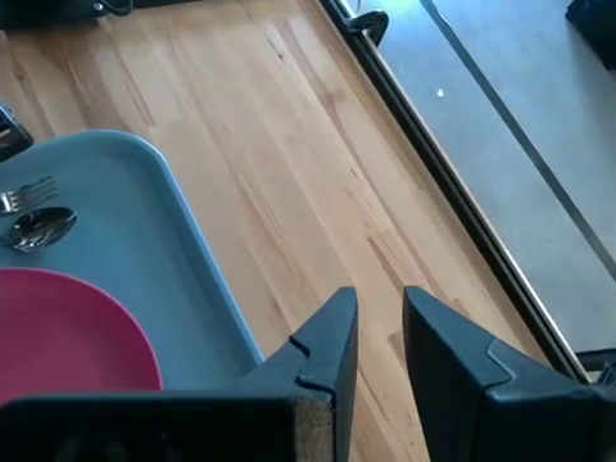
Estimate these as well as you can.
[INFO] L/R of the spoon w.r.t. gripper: left
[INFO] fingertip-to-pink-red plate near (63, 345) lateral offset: 26.3 cm left
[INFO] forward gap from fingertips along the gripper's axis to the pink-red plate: 21.4 cm
